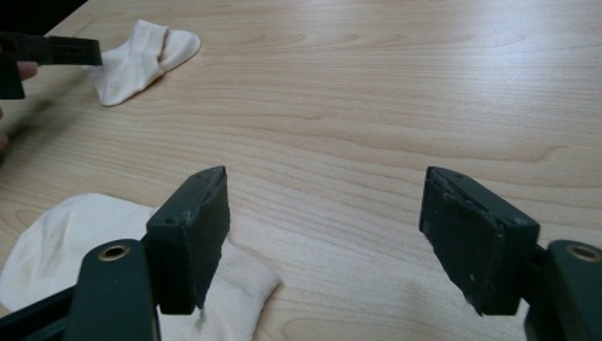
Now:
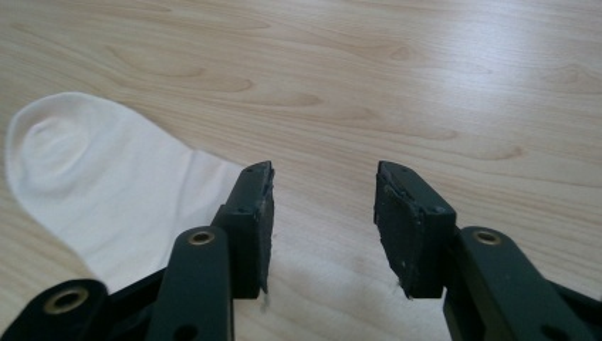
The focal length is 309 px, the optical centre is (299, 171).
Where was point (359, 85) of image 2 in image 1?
[388, 21]
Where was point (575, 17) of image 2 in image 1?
out of view
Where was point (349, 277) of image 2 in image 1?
[400, 131]
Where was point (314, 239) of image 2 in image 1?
[369, 115]
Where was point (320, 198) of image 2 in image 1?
[369, 91]
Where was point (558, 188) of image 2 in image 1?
[558, 53]
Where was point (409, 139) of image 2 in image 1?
[433, 46]
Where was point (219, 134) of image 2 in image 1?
[284, 69]
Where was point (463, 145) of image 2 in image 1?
[477, 41]
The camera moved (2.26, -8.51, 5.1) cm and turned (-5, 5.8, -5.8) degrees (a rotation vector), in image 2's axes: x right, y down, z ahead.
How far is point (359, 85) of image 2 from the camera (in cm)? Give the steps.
Match in image 1: (388, 21)
Lens distortion: small
With the camera's turn undone = (388, 21) rotated by (5, -5.8, 5.8) degrees = (374, -1)
Shift in y = -1 - 85 = -86 px
Pixels from centre = -1 - 171 = -172 px
Depth = (focal length × move down - pixels from centre × move ahead) / shift = (309 × (-8.51) - (-172) × 5.1) / (-86) = (-2629.59 - (-877.2)) / (-86) = -1752.39 / (-86) = 20.4 cm
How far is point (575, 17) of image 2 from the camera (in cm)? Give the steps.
Match in image 1: out of view, so can't triangulate
Estimated depth ≈ 21.4 cm
